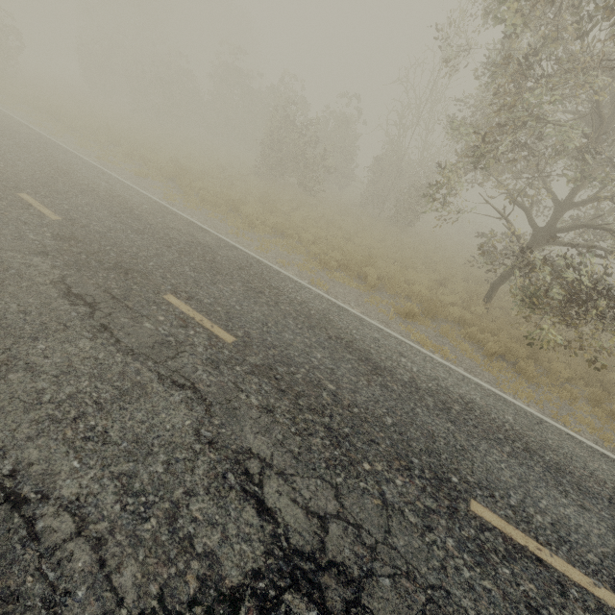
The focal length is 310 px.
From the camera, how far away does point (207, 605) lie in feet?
8.05

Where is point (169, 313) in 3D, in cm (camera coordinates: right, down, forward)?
(-236, 11, 525)

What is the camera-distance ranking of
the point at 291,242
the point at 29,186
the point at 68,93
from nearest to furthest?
the point at 29,186
the point at 291,242
the point at 68,93

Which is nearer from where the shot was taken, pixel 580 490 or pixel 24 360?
pixel 24 360

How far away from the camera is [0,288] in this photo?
4527 mm

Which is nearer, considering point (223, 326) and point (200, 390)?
point (200, 390)

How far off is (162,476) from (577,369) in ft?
38.4

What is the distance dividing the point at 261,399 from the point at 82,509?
2.17 meters

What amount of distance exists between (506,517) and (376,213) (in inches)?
870

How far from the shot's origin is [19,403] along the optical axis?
329cm

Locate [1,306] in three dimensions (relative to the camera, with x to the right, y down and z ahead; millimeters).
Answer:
(-4253, -20, 4273)

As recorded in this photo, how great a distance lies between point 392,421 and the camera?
15.8 ft

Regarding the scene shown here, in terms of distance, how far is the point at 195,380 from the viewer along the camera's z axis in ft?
13.9

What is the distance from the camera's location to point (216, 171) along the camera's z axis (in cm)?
1581

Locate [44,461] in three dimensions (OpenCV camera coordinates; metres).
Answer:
(-2.50, 1.47, 2.92)

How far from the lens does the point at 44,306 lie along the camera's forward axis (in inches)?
178

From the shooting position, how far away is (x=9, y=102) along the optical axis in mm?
15414

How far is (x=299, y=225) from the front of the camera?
43.1ft

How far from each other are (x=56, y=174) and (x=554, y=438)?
14039 mm

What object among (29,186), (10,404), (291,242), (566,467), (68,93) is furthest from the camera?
(68,93)

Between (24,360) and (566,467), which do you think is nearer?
(24,360)
